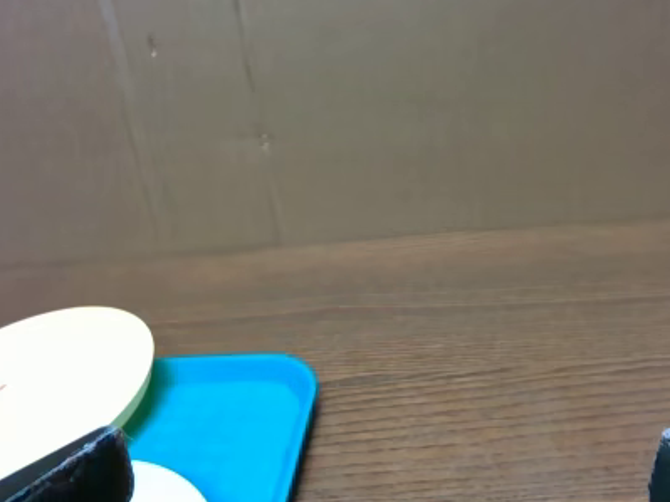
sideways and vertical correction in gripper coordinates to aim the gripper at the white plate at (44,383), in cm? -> Move the gripper 26.6 cm left and 18.9 cm down.
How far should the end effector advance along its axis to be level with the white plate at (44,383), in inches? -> 10.4 in.
